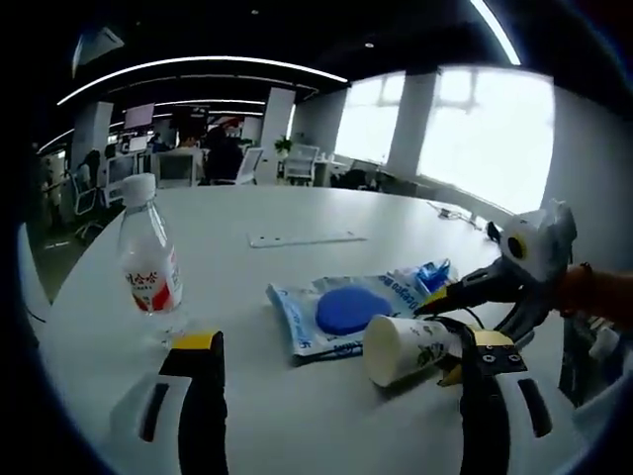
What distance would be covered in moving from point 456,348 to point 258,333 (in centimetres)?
26.3

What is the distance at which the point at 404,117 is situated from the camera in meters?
2.658

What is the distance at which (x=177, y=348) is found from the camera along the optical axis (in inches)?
2.60

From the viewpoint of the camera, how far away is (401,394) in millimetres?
172

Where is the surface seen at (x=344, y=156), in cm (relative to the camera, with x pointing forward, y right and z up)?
(382.6, 15.1, 168.8)

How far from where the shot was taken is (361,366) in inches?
7.98

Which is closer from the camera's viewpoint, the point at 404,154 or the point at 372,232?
the point at 372,232

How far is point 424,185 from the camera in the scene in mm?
2494

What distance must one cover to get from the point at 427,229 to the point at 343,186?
2140 millimetres

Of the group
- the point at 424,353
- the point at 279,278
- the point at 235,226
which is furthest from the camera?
the point at 235,226

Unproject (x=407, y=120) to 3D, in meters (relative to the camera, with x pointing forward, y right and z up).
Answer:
(2.611, 1.060, 1.845)

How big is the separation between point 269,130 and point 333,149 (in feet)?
6.721

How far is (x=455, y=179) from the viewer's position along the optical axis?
86.00 inches

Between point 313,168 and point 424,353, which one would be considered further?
point 313,168

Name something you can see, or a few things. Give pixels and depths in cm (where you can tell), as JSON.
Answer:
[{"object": "clear plastic bag", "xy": [341, 312]}, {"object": "white table", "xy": [297, 208], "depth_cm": 66.8}, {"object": "water bottle", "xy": [148, 267]}]

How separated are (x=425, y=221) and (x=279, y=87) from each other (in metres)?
5.697

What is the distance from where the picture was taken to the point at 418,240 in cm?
60.8

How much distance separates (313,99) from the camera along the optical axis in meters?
4.841
